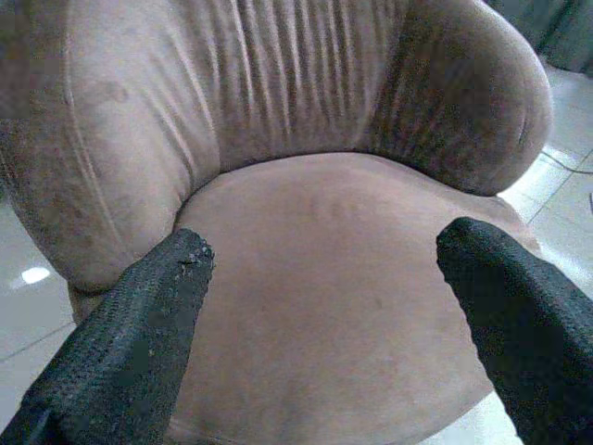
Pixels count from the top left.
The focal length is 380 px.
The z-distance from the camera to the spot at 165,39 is 545 mm.
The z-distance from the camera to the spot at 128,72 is 480 mm.
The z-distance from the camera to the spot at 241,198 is 671 mm.
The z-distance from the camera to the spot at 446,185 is 796 mm.
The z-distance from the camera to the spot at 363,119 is 793 mm.
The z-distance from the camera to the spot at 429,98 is 741 mm.
